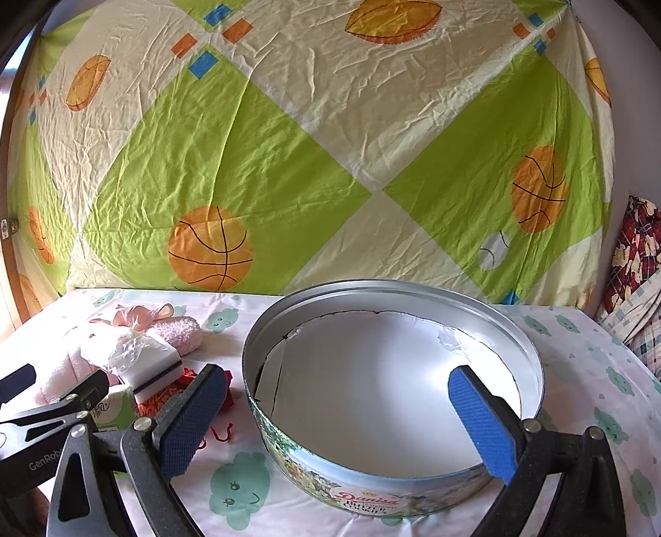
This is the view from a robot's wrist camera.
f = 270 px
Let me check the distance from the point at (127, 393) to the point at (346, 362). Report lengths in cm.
Best guess: 22 cm.
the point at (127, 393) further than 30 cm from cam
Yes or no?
no
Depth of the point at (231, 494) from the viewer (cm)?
It's about 13 cm away.
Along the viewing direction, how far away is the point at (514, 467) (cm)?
Estimated at 5 cm.
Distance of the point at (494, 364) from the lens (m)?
The point at (494, 364) sits about 0.25 m away.
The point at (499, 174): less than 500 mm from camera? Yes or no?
yes
